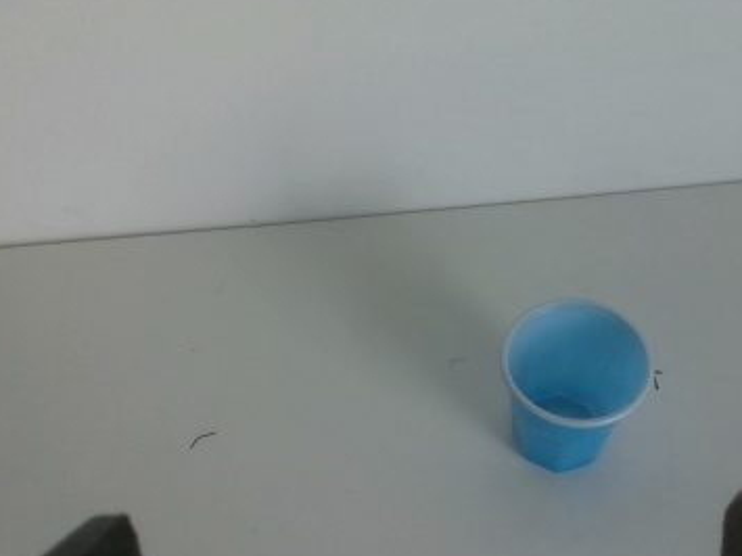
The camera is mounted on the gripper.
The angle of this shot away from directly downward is 39 degrees.
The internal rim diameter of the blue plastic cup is 63mm.
